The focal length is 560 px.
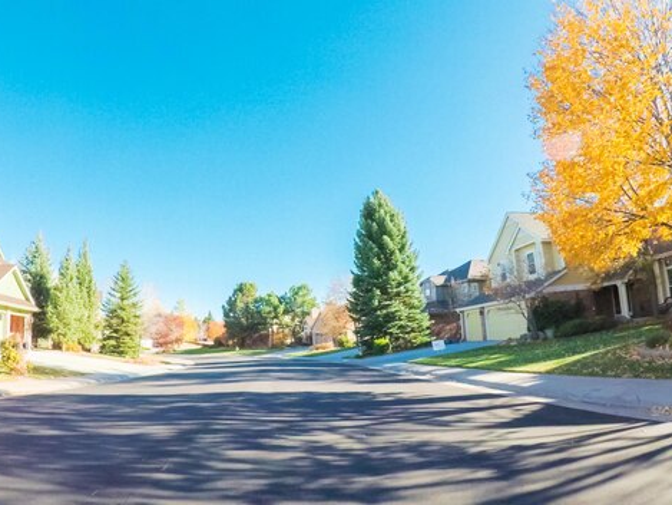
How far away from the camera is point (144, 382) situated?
20.5 metres

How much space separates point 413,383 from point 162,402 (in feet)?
22.8

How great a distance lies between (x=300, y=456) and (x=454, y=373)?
12056 millimetres

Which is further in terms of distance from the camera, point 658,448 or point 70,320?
point 70,320

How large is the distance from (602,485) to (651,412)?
4.81m

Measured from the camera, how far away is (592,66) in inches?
515

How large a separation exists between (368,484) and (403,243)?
36021 millimetres

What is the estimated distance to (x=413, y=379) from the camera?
1776cm

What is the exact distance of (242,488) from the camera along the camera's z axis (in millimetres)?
5279

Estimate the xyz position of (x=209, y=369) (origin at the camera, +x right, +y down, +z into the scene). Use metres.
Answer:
(-6.97, 6.45, 30.92)

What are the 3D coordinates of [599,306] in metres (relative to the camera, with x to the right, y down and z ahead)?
(14.24, 2.91, 31.10)

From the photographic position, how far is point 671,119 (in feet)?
41.7

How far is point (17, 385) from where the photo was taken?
16716 mm

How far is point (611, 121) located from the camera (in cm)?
1246

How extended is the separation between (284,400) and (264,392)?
2.36 m

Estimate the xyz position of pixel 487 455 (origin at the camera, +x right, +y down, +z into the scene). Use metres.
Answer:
(1.70, 2.28, 6.41)

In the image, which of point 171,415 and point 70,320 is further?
point 70,320

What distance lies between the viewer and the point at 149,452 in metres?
6.87

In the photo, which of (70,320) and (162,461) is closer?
(162,461)

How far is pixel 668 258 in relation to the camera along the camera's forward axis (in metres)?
27.4

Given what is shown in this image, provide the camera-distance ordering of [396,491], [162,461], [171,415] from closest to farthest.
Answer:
[396,491] < [162,461] < [171,415]

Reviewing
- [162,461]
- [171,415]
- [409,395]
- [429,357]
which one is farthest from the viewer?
[429,357]

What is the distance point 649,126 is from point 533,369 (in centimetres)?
720
